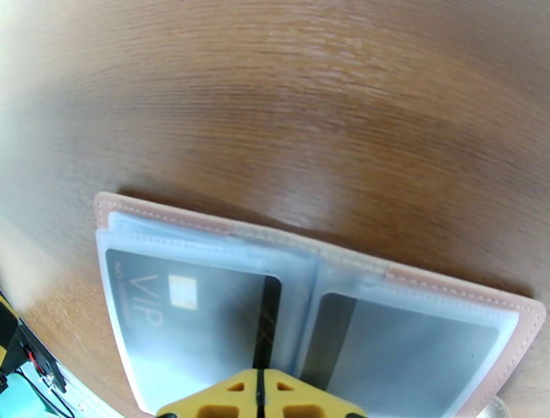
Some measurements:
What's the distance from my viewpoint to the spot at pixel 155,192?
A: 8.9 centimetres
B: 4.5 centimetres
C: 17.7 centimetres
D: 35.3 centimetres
A
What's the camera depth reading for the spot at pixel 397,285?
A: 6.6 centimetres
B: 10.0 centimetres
A
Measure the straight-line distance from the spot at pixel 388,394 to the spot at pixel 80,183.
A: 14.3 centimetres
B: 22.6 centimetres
A
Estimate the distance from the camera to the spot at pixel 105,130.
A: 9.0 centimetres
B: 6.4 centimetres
A
